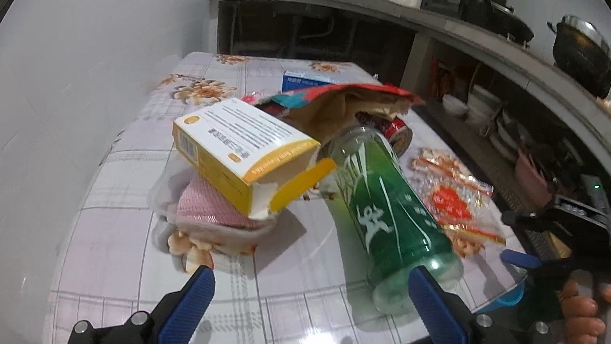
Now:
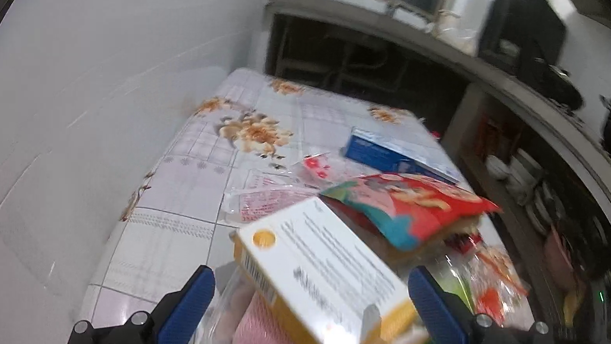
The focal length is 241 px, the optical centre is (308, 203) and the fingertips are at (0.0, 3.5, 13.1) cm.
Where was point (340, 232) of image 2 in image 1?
[249, 110]
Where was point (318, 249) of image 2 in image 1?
[229, 119]
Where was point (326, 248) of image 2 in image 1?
[236, 118]
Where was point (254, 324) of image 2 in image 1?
[191, 193]
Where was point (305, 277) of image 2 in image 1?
[217, 131]
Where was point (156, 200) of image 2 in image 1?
[125, 145]
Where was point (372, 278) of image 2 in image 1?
[270, 128]
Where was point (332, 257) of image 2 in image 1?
[240, 121]
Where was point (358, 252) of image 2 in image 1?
[261, 118]
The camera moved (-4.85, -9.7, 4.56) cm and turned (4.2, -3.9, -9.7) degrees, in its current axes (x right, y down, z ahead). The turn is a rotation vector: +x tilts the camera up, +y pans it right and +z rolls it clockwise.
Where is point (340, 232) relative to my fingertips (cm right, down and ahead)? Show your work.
In image 1: (249, 110)
Lens distortion: too large to triangulate
Depth ≈ 16.7 cm
Right of the camera = (x - centre x) * depth / focal length = (340 - 308) * 16.7 / 241 = 2.2 cm
Down from the camera = (y - centre y) * depth / focal length = (232 - 203) * 16.7 / 241 = 2.0 cm
Offset = (right, down, depth) - fingertips = (2.2, 2.0, 16.7) - (0.0, 3.5, 13.1) = (2.2, -1.5, 3.6) cm
Would closing now pinch that exact spot? no
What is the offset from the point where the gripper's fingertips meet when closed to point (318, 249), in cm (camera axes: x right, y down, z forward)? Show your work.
In image 1: (229, 119)
Lens distortion: too large to triangulate
Depth ≈ 15.2 cm
Right of the camera = (x - centre x) * depth / focal length = (318 - 308) * 15.2 / 241 = 0.6 cm
Down from the camera = (y - centre y) * depth / focal length = (249 - 203) * 15.2 / 241 = 2.9 cm
Offset = (right, down, depth) - fingertips = (0.6, 2.9, 15.2) - (0.0, 3.5, 13.1) = (0.6, -0.6, 2.1) cm
Would closing now pinch that exact spot? no
